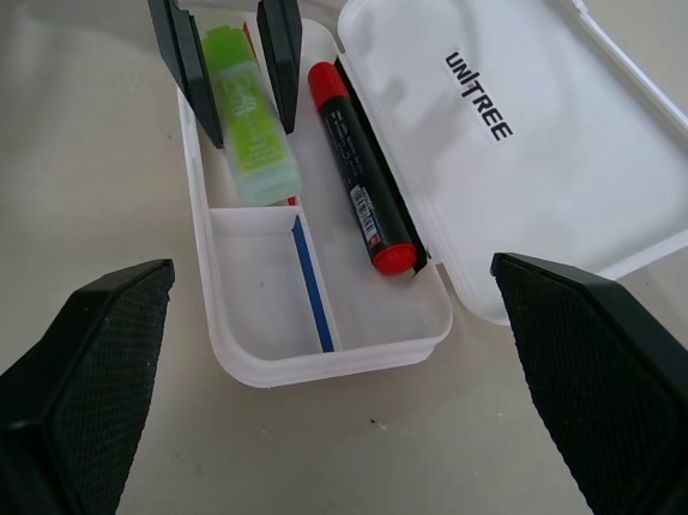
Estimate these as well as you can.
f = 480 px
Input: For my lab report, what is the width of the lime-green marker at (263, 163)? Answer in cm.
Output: 2.4 cm
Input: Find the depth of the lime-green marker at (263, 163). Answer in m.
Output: 0.191 m
